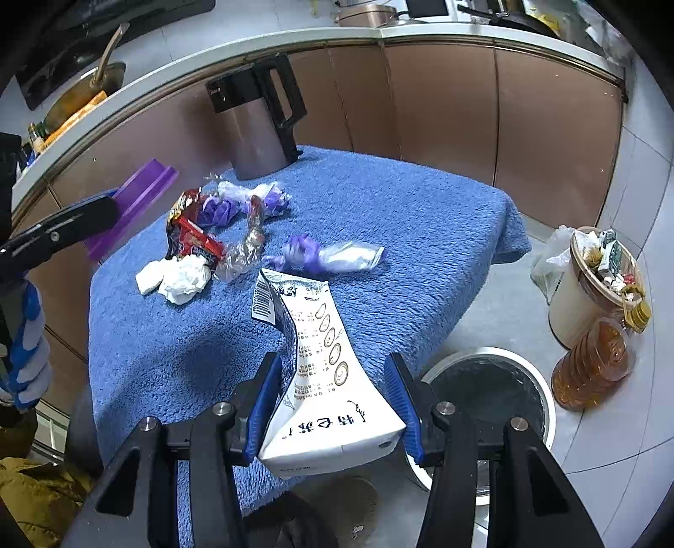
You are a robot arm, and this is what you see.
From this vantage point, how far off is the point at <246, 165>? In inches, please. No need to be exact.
18

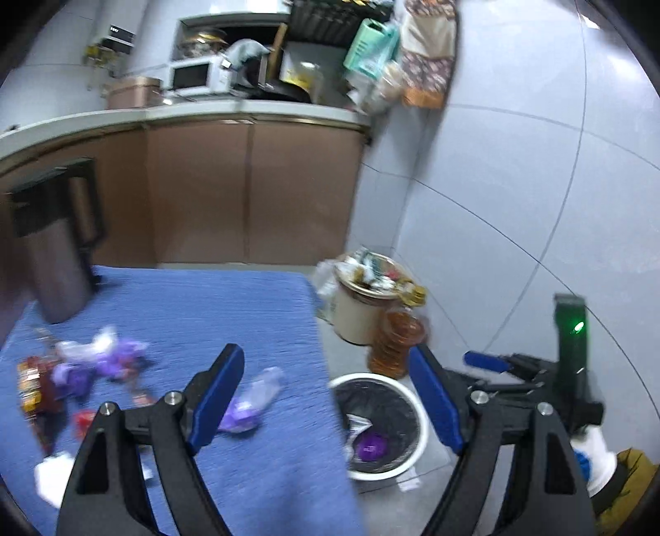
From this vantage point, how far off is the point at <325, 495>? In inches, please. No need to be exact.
7

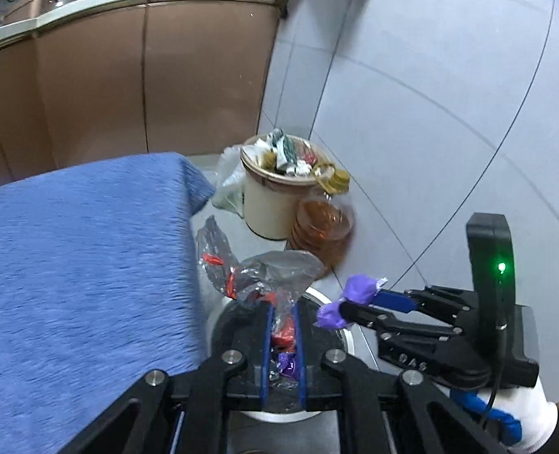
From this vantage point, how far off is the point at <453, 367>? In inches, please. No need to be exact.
4

